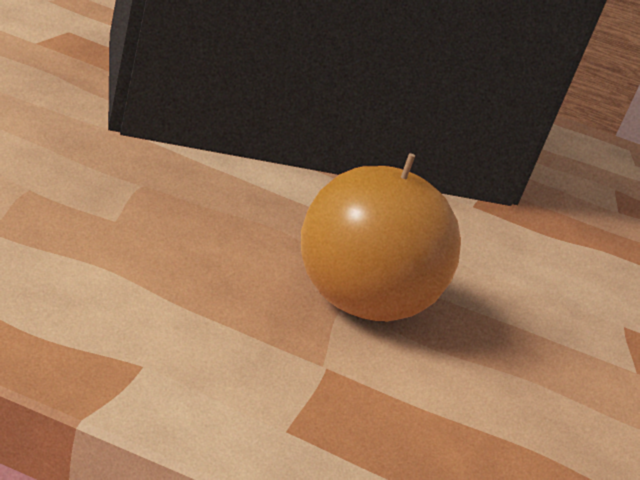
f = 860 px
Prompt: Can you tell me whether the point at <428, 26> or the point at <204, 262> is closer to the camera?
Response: The point at <204, 262>.

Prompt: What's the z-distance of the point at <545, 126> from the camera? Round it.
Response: 50 cm.

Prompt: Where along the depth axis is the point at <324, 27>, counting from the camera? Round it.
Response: 45 cm.

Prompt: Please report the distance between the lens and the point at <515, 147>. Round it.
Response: 51 cm.

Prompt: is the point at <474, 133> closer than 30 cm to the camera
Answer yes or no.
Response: No.

